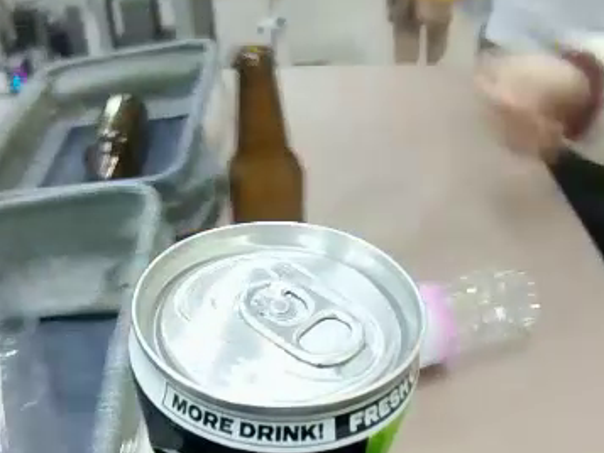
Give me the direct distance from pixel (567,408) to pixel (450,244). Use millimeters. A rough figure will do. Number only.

185

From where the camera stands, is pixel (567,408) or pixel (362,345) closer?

pixel (362,345)

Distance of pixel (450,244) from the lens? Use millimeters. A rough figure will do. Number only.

520

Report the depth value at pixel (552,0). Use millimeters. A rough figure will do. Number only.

700

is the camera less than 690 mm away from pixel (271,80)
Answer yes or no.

yes

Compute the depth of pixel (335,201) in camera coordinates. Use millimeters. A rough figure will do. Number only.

575

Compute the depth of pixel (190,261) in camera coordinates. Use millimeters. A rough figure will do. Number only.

116

